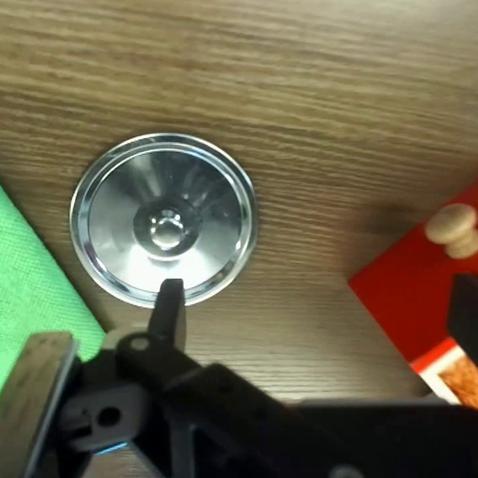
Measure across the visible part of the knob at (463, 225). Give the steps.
Real size ≈ 2.2 cm
Endpoints: (444, 245), (476, 213)
Size in the image = √((476 - 444)² + (245 - 213)²) = 45 px
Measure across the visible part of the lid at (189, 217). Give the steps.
Real size ≈ 10.3 cm
Endpoints: (70, 225), (257, 213)
Size in the image = √((257 - 70)² + (225 - 213)²) = 187 px
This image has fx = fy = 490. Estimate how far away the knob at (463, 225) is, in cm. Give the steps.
Depth = focal length × real size / size in the image = 490 × 2.2 / 45 = 24.0 cm
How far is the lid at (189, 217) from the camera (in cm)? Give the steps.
Depth = focal length × real size / size in the image = 490 × 10.3 / 187 = 27.0 cm
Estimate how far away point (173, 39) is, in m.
0.24
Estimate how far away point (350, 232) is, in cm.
29.3
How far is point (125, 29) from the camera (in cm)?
23.4
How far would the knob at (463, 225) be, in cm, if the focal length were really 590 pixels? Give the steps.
Depth = focal length × real size / size in the image = 590 × 2.2 / 45 = 28.8 cm
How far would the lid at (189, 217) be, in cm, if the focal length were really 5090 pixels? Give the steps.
Depth = focal length × real size / size in the image = 5090 × 10.3 / 187 = 280.4 cm
